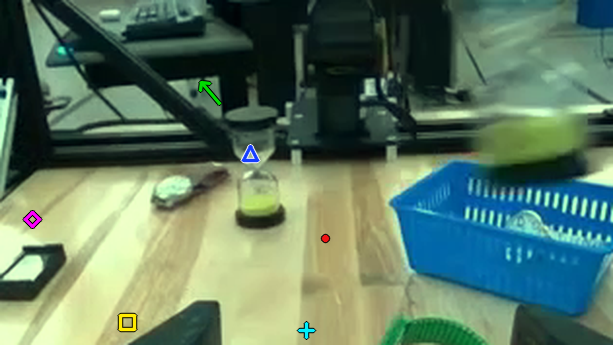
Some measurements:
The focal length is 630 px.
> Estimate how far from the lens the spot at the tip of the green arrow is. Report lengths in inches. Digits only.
47.5
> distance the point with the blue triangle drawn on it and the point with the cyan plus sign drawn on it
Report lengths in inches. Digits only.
7.8
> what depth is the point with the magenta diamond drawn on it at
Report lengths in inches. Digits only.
23.8
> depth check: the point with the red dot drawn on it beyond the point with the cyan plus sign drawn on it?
yes
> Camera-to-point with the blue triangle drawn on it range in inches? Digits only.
22.0
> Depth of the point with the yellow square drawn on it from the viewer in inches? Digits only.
16.9
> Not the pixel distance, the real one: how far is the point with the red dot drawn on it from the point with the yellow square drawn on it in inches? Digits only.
7.2
